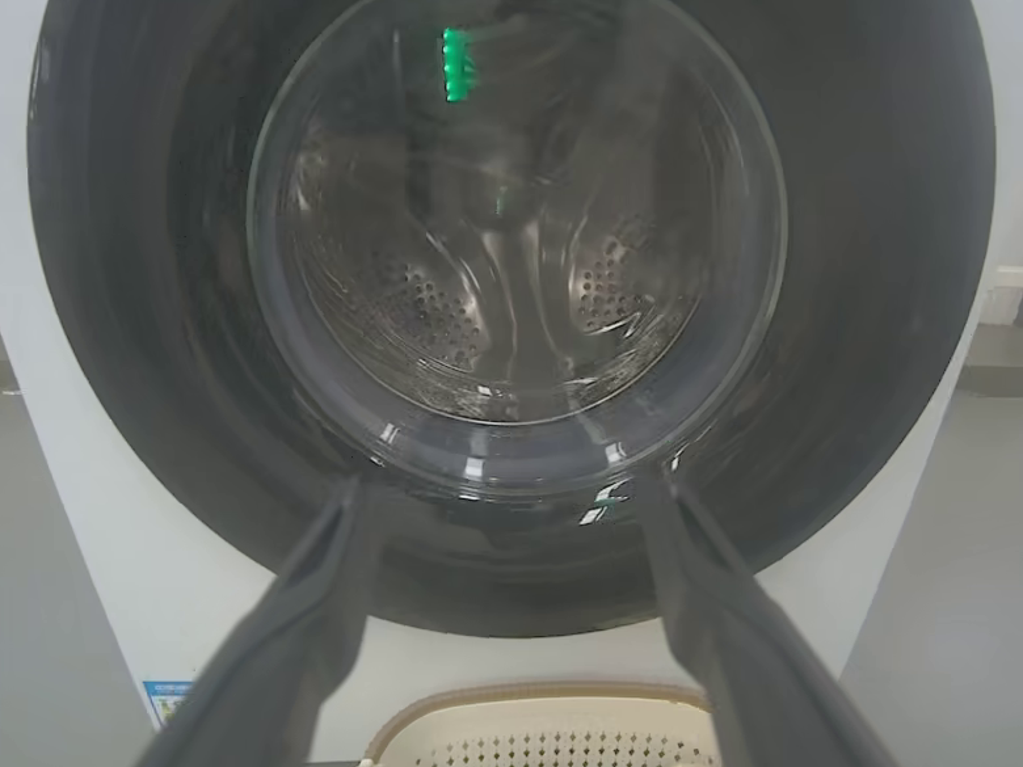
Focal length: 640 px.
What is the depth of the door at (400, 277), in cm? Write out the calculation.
Physical size ~ 48.5 cm
Opposite edges: (46, 277), (979, 277)
Size in the image = 979 - 46 = 933 px
Distance = focal length * physical size / size in the image = 640 * 48.5 / 933 = 33.3 cm
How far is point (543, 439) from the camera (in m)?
0.456
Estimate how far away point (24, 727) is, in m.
0.606
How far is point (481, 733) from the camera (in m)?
0.512
